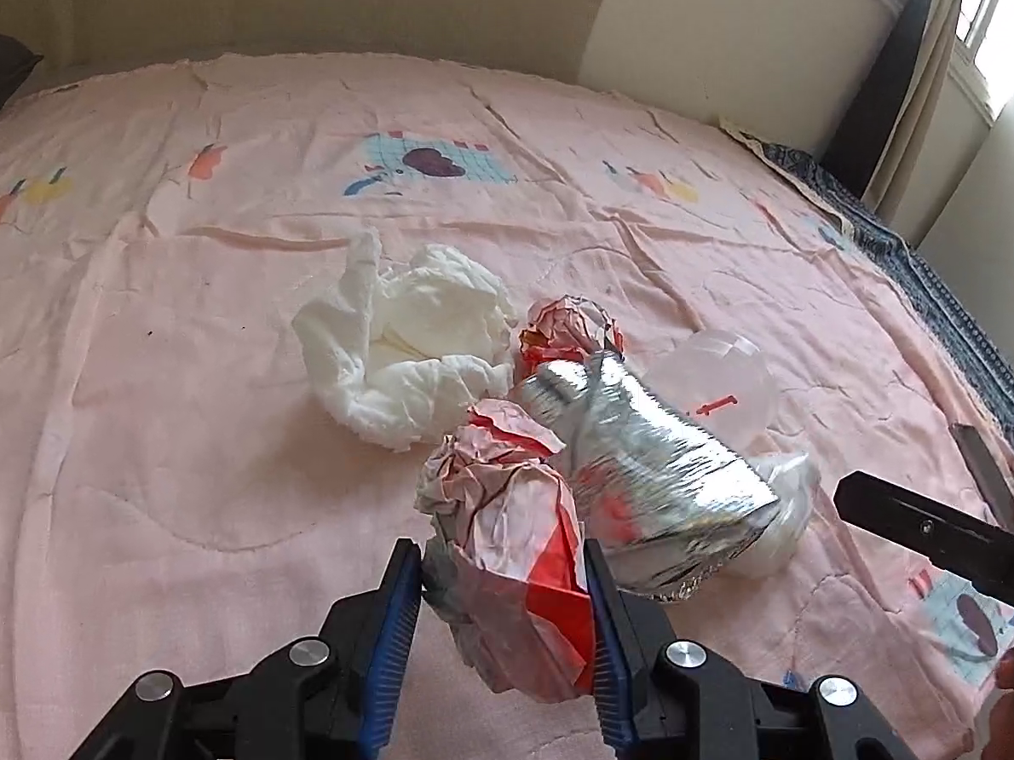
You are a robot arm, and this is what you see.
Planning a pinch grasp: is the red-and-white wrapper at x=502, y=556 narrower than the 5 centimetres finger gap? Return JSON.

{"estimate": true}

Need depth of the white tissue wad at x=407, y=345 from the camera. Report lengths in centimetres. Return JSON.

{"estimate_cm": 19.7}

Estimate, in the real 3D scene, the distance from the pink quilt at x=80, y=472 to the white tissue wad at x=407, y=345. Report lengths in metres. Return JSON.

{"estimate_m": 0.140}

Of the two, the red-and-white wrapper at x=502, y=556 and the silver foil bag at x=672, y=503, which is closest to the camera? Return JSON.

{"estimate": "red-and-white wrapper"}

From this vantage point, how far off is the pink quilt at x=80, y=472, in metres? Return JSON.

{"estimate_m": 0.155}

